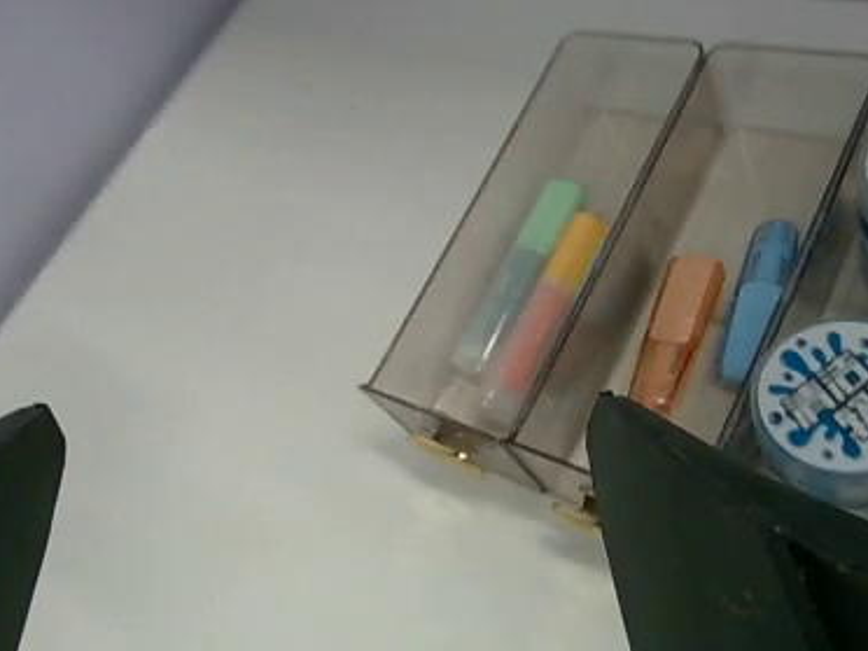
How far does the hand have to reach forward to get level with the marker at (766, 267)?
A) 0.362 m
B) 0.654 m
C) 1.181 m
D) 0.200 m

D

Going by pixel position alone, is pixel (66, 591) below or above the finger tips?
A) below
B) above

A

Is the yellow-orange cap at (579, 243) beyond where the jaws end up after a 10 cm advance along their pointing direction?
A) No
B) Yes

B

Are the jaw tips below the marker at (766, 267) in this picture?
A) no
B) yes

B

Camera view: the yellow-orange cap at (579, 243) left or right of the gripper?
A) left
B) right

B

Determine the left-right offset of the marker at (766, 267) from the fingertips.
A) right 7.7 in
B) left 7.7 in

A

